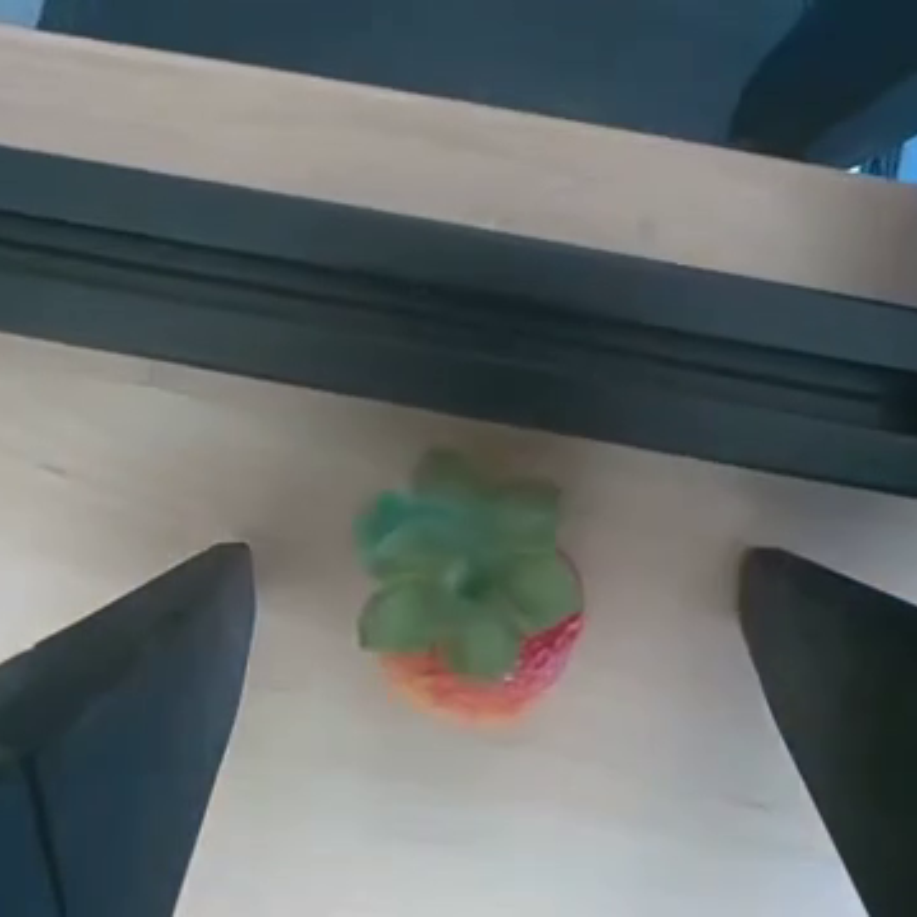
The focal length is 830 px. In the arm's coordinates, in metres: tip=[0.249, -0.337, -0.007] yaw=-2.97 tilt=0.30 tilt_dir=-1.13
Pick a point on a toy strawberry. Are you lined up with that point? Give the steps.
Toy strawberry: pixel (472, 612)
Going straight down, the gripper lands at: (515, 600)
Offset right in the image ≈ -0.006 m
Offset up in the image ≈ 0.002 m
Image right, in the arm's axes = (cos(yaw), sin(yaw)) = (cos(-2.97), sin(-2.97)) = (-0.985, -0.171)
Image up, in the arm's axes = (-sin(yaw), cos(yaw)) = (0.171, -0.985)
Move = offset right * image right + offset up * image up = -0.006 * (-0.985, -0.171) + 0.002 * (0.171, -0.985) = (0.006, -0.001) m
New position = tip + move = (0.249, -0.337) + (0.006, -0.001) = (0.255, -0.338) m
Distance to move = sqrt(0.006^2 + (-0.001)^2) = 0.006 m
Lined up (within 0.02 m)? 0.006 < 0.02, so yes
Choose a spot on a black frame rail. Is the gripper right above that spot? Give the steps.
Black frame rail: pixel (278, 268)
Going straight down, the gripper lands at: (515, 600)
Offset right in the image ≈ -0.026 m
Offset up in the image ≈ 0.040 m
Image right, in the arm's axes = (cos(yaw), sin(yaw)) = (cos(-2.97), sin(-2.97)) = (-0.985, -0.171)
Image up, in the arm's axes = (-sin(yaw), cos(yaw)) = (0.171, -0.985)
Move = offset right * image right + offset up * image up = -0.026 * (-0.985, -0.171) + 0.040 * (0.171, -0.985) = (0.032, -0.035) m
New position = tip + move = (0.249, -0.337) + (0.032, -0.035) = (0.281, -0.372) m
Distance to move = sqrt(0.032^2 + (-0.035)^2) = 0.047 m
Lined up (within 0.02 m)? 0.047 >= 0.02, so no
